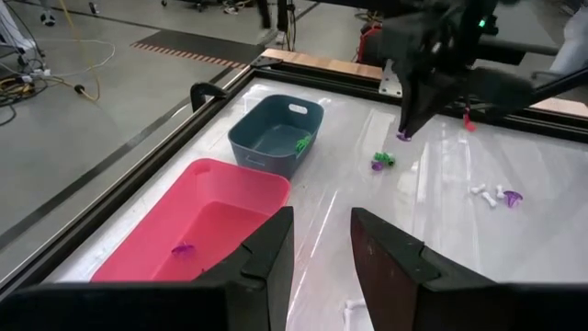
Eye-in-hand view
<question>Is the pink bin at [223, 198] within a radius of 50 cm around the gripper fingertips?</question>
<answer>Yes</answer>
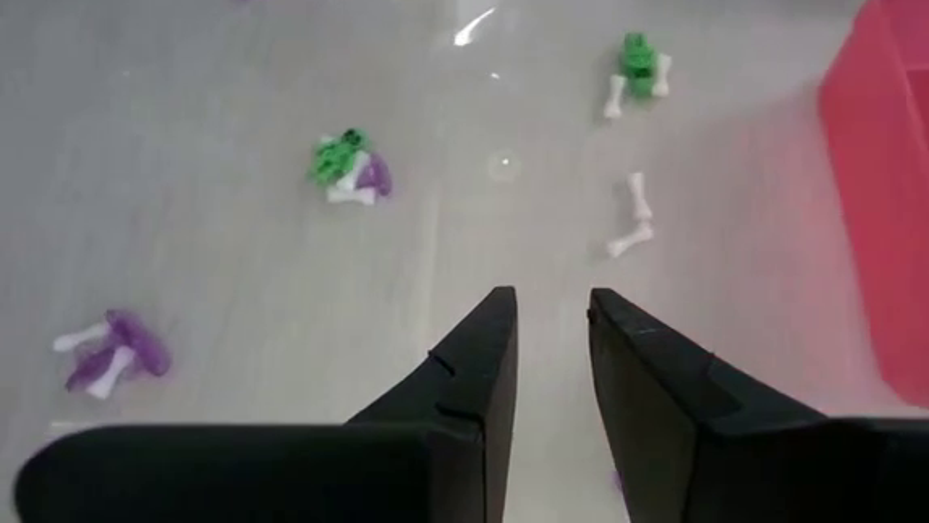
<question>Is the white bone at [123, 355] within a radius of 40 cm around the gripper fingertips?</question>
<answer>Yes</answer>
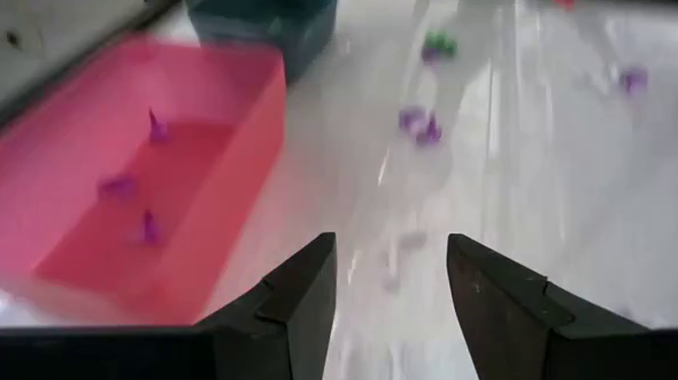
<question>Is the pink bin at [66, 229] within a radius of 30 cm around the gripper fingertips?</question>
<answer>Yes</answer>
